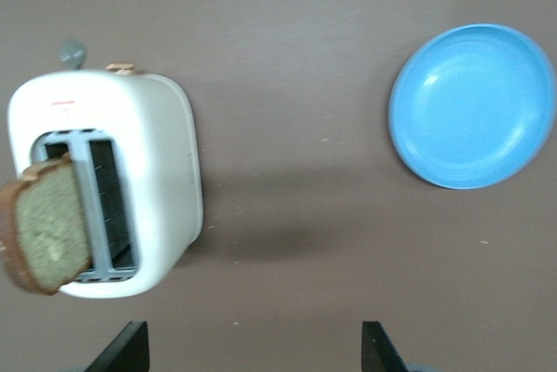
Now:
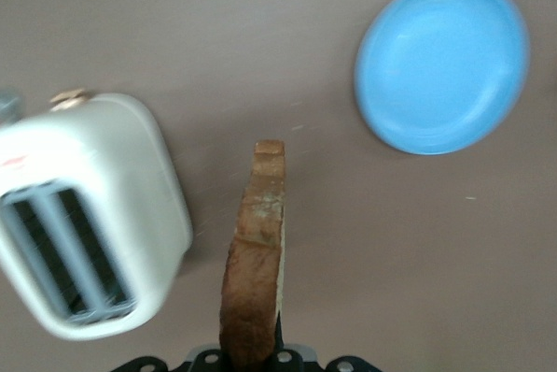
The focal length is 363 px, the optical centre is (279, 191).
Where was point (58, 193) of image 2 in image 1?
[95, 143]
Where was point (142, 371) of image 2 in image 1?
on the gripper
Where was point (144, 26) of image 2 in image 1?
[201, 21]
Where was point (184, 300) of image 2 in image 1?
[180, 293]
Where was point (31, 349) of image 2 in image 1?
[18, 315]
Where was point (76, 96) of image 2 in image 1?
[127, 69]
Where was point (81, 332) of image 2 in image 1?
[81, 287]
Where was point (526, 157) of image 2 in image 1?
[545, 209]
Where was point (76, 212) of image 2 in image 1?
[105, 167]
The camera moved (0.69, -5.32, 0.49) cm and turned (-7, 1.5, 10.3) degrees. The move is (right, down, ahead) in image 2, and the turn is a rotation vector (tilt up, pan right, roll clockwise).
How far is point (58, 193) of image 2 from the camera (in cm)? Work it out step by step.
Match in image 1: (95, 143)
Lens distortion: small
With the camera's turn undone = (95, 143) rotated by (7, -1.5, -10.3) degrees = (69, 132)
Disparity in y = 132 - 193 = -61 px
Pixels from centre = 132 - 191 = -59 px
Depth = (focal length × move down - pixels from centre × move ahead) / disparity = (363 × (-5.32) - (-59) × 0.49) / (-61) = (-1931.16 - (-28.91)) / (-61) = -1902.25 / (-61) = 31.2 cm
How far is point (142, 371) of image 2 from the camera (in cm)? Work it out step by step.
Match in image 1: it moves with the camera, so can't triangulate
Estimated depth ≈ 10.7 cm
